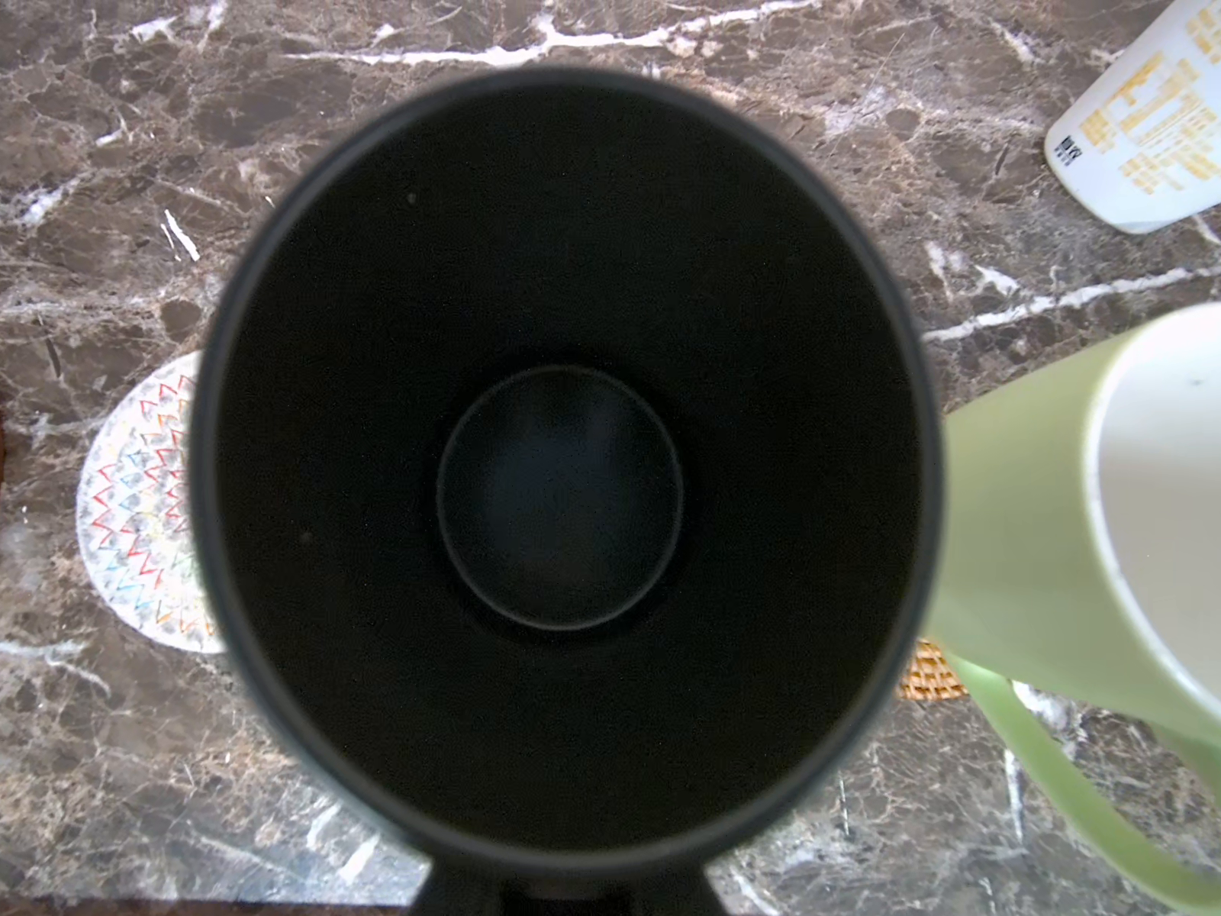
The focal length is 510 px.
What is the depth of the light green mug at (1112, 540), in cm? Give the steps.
Physical size ≈ 11.7 cm
Opposite edges: (1112, 339), (1112, 864)
Size in the image = 864 - 339 = 525 px
Distance from the camera = focal length * physical size / size in the image = 510 * 11.7 / 525 = 11.4 cm
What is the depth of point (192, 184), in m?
0.220
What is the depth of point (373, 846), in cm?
17.7
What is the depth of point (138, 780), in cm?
17.7
